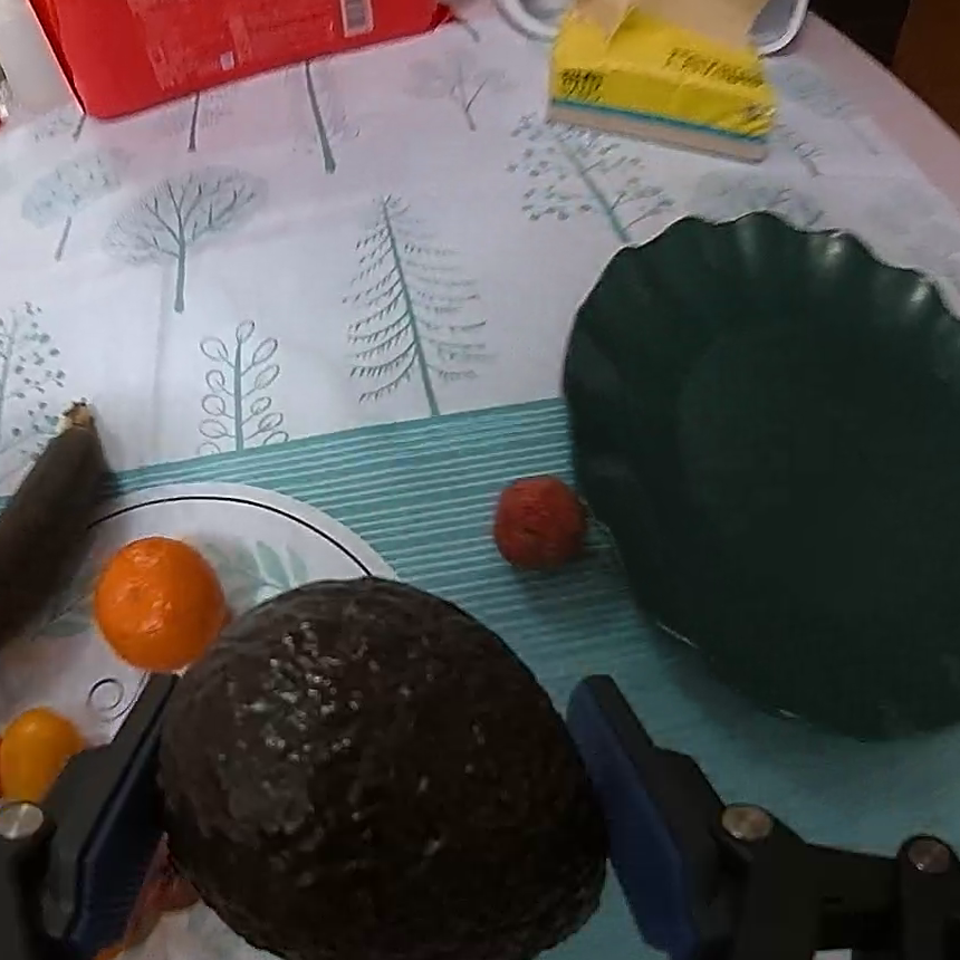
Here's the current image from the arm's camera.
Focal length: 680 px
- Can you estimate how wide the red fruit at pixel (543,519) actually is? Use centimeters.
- roughly 3cm
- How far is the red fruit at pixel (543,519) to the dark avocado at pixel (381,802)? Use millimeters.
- I'd say 149mm.
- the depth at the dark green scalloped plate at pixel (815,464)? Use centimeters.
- It's 23cm away.
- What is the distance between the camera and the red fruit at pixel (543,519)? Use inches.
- About 8in from the camera.
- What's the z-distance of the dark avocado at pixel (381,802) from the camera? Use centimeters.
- It's 8cm away.
